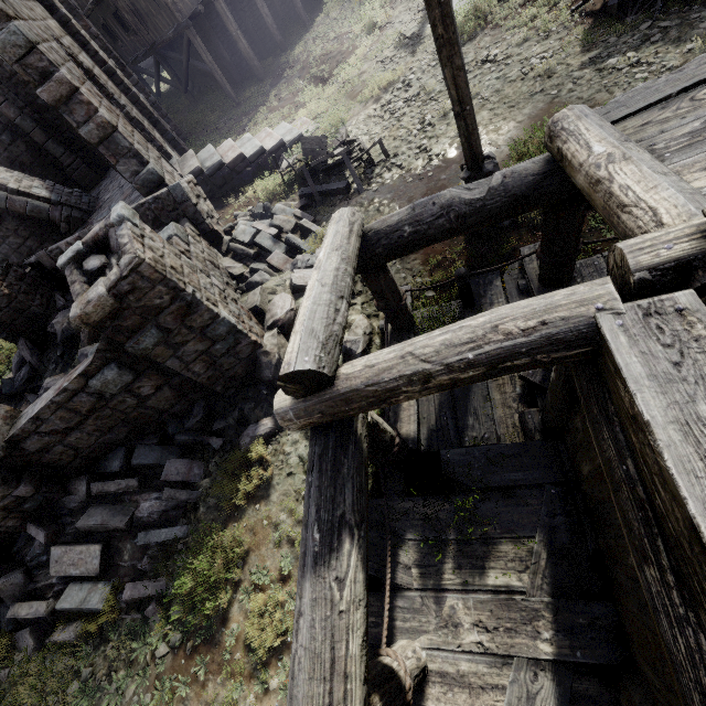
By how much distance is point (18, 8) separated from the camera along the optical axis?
8.77 meters

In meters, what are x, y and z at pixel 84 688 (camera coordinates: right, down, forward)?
(-3.88, 4.86, 5.11)

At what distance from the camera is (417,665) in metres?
3.53

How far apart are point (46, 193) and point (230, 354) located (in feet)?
51.0

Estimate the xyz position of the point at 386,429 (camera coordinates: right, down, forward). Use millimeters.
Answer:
(382, 871, 4012)

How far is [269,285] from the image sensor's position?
819 cm

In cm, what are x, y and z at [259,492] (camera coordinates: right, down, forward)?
(-158, 237, 598)

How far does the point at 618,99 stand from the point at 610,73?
647 cm

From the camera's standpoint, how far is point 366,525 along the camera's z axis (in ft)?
9.27

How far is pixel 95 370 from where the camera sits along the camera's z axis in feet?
18.7

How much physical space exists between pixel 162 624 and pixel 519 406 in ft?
19.6

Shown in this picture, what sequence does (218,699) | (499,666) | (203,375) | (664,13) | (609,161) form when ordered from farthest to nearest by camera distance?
1. (664,13)
2. (203,375)
3. (218,699)
4. (499,666)
5. (609,161)

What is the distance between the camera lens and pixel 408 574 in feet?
13.9

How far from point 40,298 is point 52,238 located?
9.54m

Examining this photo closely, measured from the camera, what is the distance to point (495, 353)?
2.01m

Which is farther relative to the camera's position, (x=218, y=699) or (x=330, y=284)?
(x=218, y=699)

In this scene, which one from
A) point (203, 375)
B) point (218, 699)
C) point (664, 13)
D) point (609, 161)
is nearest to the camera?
point (609, 161)

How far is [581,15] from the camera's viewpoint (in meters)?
8.84

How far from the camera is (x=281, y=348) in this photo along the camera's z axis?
6.59m

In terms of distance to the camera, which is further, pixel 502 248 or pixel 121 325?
pixel 502 248

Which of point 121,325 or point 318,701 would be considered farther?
point 121,325

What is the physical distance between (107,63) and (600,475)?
63.2 feet

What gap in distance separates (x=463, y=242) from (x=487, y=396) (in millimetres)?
3297
